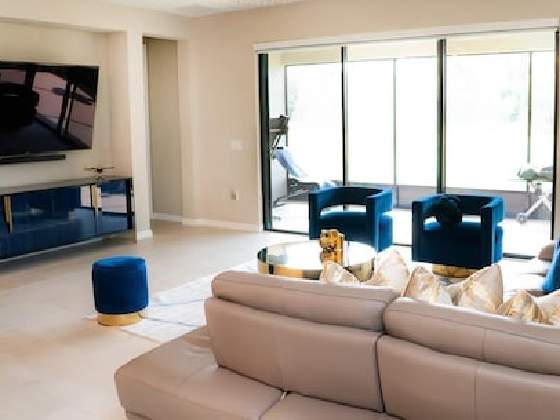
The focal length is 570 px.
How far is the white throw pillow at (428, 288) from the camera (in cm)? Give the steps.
Endpoints: (407, 284), (453, 302)
Physical size ≈ 18.8 cm
Size in pixels = √((453 − 407)² + (302 − 284)²) = 49 px
Distance = focal length × physical size ÷ size in pixels = 570 × 18.8 ÷ 49 = 218.7 cm
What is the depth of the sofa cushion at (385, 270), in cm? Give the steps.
Endpoints: (396, 248), (379, 287)
Physical size ≈ 18.0 cm
Size in pixels = √((396 − 379)² + (287 − 248)²) = 43 px
Distance = focal length × physical size ÷ size in pixels = 570 × 18.0 ÷ 43 = 238.6 cm
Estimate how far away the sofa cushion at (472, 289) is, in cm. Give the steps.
Endpoints: (447, 288), (504, 288)
Physical size ≈ 21.6 cm
Size in pixels = 504 − 447 = 57 px
Distance = focal length × physical size ÷ size in pixels = 570 × 21.6 ÷ 57 = 216.0 cm
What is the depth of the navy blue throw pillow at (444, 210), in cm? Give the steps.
Endpoints: (429, 210), (462, 210)
Physical size ≈ 30.0 cm
Size in pixels = 462 − 429 = 33 px
Distance = focal length × physical size ÷ size in pixels = 570 × 30.0 ÷ 33 = 518.2 cm
